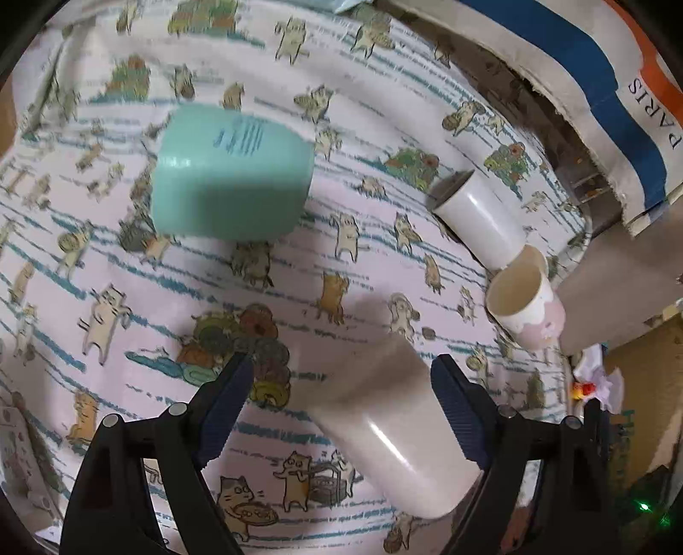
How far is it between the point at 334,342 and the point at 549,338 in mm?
259

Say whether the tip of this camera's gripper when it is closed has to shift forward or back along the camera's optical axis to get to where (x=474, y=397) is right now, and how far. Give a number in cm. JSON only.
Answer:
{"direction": "back", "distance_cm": 5.5}

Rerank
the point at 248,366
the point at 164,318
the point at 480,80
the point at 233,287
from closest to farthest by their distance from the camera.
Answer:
the point at 248,366, the point at 164,318, the point at 233,287, the point at 480,80

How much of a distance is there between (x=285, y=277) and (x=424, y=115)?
227 mm

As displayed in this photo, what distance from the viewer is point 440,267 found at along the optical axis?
0.28 metres

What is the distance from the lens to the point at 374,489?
0.15m

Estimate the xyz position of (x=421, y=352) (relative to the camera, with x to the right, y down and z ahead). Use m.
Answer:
(0.071, 0.059, 0.217)

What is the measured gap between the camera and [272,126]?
132 mm

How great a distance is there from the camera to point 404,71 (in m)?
0.19

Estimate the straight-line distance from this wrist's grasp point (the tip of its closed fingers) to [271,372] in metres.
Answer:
0.06

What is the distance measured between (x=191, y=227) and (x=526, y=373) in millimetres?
415

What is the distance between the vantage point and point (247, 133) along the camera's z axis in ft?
0.39

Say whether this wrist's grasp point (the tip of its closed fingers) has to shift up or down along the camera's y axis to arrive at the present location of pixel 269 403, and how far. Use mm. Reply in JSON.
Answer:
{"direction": "down", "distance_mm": 40}

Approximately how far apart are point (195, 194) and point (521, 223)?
46.0 centimetres

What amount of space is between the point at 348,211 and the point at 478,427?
8.73 inches

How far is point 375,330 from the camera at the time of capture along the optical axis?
20.7 centimetres

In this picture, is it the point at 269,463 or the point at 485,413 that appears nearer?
the point at 485,413

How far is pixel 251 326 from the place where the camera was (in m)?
0.17

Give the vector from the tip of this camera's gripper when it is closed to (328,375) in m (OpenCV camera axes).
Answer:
(-0.008, 0.028, 0.043)

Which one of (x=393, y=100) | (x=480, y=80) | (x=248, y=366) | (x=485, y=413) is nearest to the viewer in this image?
(x=485, y=413)

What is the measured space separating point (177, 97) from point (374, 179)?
26.3 centimetres

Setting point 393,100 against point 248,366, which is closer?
point 248,366

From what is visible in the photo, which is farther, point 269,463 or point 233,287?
point 233,287

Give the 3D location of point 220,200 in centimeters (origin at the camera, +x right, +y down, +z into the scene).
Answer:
(-6.5, -4.6, 12.7)

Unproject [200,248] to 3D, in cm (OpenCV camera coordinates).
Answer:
(-10.2, -2.7, 17.1)

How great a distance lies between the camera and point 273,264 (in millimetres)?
192

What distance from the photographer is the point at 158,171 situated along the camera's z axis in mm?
100
